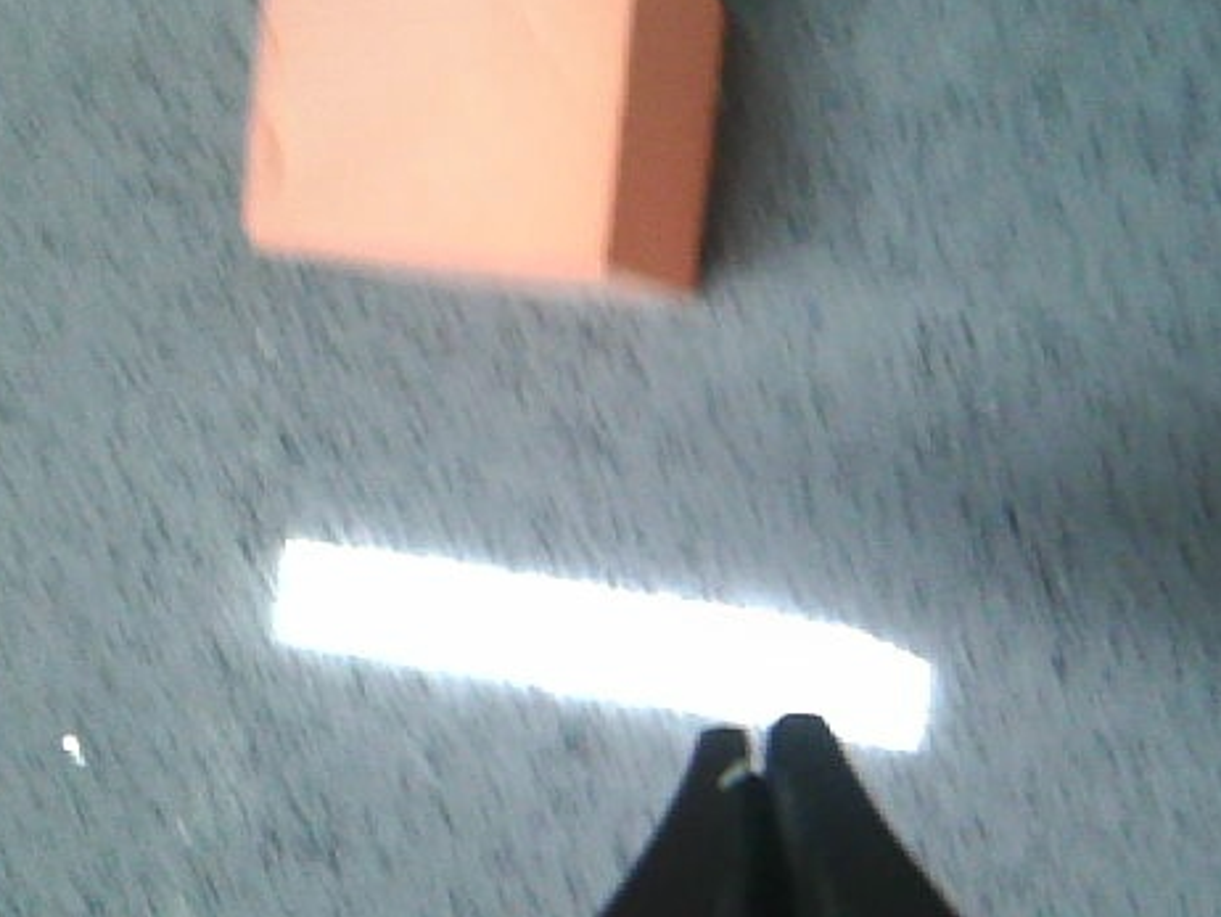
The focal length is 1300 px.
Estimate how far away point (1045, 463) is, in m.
0.247
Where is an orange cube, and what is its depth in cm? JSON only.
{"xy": [487, 93], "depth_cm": 20.3}
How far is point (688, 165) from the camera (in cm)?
24.3
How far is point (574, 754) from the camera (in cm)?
26.7
